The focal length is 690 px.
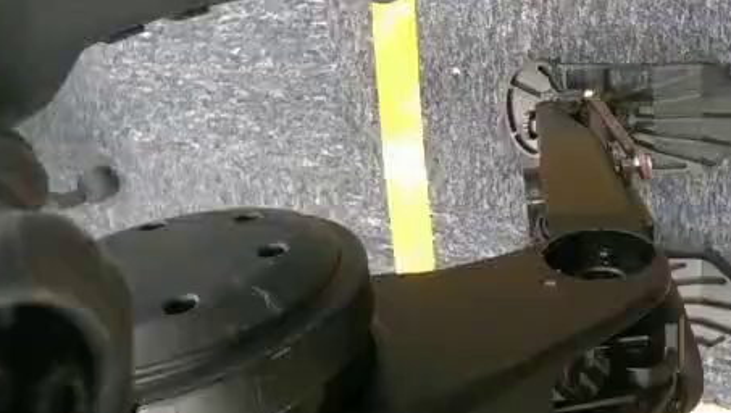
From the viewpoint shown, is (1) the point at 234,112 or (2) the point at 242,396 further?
(1) the point at 234,112

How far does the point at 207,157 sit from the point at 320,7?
12.45 inches

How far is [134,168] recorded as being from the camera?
1.127m

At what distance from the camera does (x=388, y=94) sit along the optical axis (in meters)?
0.777

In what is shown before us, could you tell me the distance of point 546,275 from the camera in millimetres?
263

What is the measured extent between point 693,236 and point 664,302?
0.403m

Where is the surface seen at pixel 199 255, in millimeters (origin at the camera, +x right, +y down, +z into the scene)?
(-46, 14, 212)

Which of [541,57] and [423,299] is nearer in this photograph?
[423,299]

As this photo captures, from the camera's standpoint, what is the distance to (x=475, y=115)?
0.713m

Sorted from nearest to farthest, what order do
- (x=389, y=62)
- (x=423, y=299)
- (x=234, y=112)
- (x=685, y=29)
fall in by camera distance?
(x=423, y=299), (x=685, y=29), (x=389, y=62), (x=234, y=112)

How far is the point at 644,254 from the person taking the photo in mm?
277

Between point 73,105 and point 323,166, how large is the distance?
0.512m

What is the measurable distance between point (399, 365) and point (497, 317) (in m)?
0.043

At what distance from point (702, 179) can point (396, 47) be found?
35.0 centimetres

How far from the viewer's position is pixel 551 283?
25.7 centimetres

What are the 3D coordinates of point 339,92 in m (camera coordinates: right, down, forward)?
(-0.027, -0.134, 0.823)

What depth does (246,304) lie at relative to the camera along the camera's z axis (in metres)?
0.184

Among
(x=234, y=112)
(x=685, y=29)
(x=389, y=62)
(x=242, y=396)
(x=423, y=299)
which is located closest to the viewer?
(x=242, y=396)

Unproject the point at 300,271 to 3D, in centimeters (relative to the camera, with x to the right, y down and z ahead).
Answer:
(-1.7, 1.8, 19.8)

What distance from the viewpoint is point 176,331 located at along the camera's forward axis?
178mm

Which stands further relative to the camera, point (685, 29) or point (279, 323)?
point (685, 29)

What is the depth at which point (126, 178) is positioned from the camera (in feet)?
3.766

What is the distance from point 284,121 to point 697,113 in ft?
1.699
